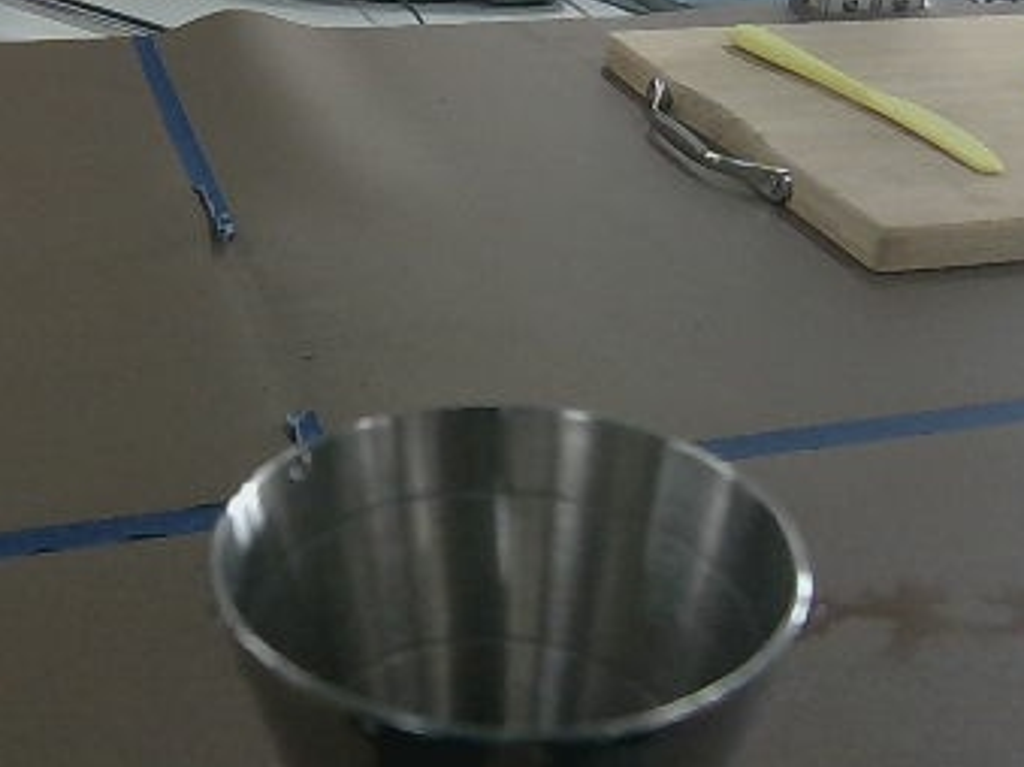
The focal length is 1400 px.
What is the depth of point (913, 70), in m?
0.638
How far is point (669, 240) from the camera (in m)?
0.502
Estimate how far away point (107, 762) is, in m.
0.272
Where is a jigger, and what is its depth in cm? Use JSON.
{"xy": [508, 620], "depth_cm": 19.5}
